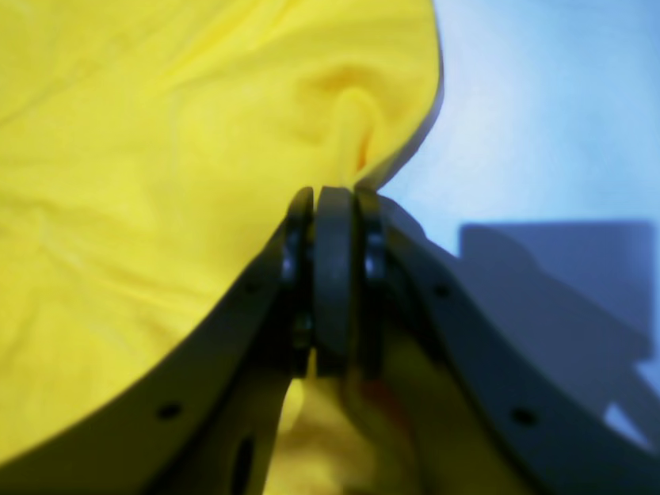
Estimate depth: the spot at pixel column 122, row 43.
16.0 cm
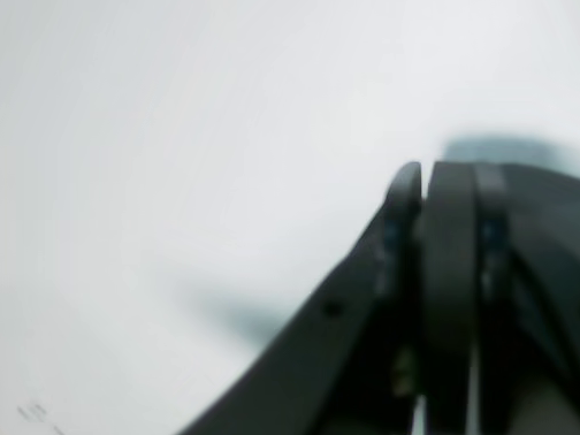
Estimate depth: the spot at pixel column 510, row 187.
11.2 cm
